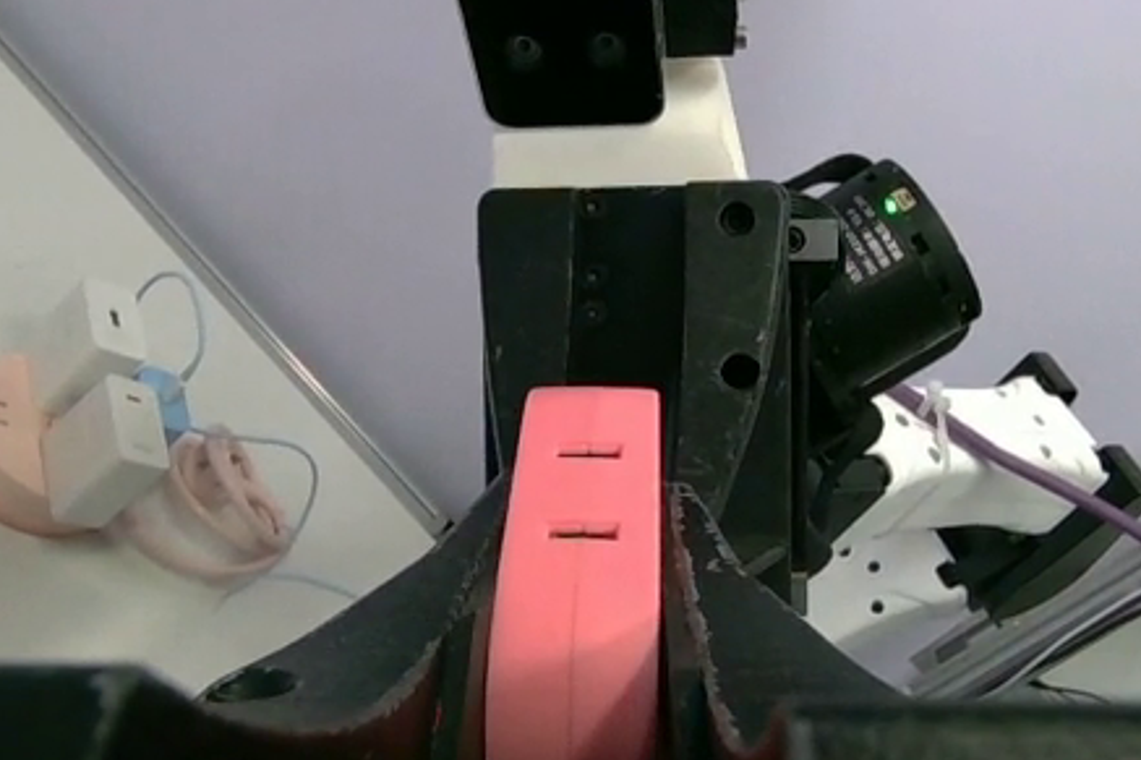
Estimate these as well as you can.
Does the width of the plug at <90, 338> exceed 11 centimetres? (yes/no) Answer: No.
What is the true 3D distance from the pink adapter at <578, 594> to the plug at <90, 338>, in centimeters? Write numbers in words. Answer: Fifty-one centimetres.
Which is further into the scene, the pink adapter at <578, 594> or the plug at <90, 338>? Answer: The plug.
